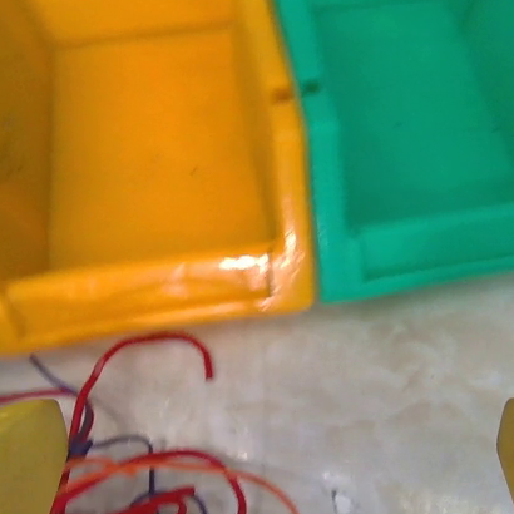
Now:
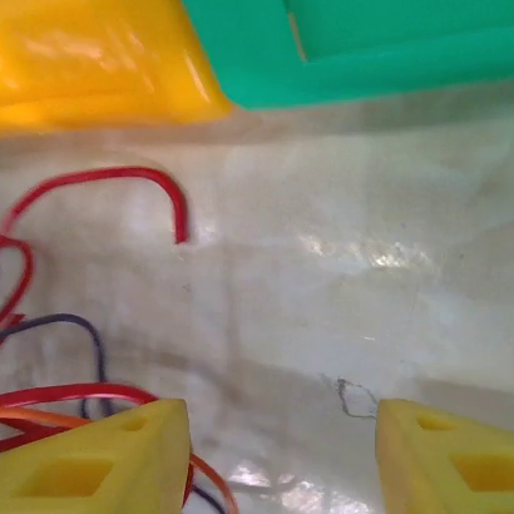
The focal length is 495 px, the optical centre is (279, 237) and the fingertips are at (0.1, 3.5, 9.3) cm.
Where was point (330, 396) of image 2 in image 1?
[326, 500]
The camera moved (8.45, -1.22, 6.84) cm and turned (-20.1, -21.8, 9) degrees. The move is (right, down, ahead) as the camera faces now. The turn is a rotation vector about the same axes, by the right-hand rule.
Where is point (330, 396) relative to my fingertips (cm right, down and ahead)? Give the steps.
In image 1: (326, 500)
Lens distortion: small
Without the rotation = (326, 500) rotated by (20.1, 21.8, -9) degrees = (546, 298)
Shift in x = 546 - 330 = 216 px
Pixels from centre = 546 - 279 = 267 px
Depth = (focal length * move right - pixels from centre * move ahead) / shift = (495 * 8.45 - 267 * 6.84) / 216 = (4182.75 - 1826.28) / 216 = 2356.47 / 216 = 10.9 cm
Right of the camera = (x - centre x) * depth / focal length = (330 - 279) * 10.9 / 495 = 1.1 cm
Down from the camera = (y - centre y) * depth / focal length = (396 - 237) * 10.9 / 495 = 3.5 cm
Offset = (right, down, depth) - fingertips = (1.1, 3.5, 10.9) - (0.1, 3.5, 9.3) = (1.0, 0.0, 1.6) cm
Between the fingers? maybe
